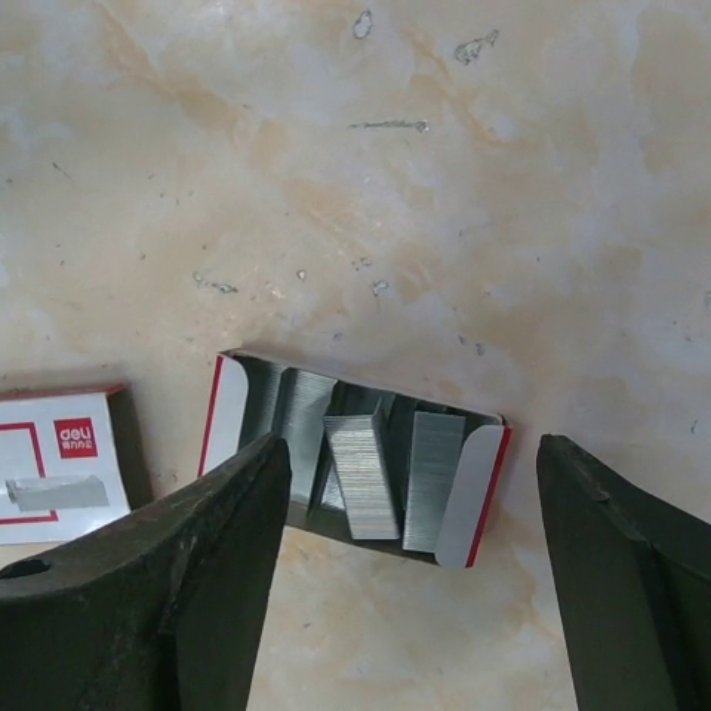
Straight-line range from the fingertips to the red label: eight centimetres.
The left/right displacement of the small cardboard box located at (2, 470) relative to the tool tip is ten centimetres to the left.
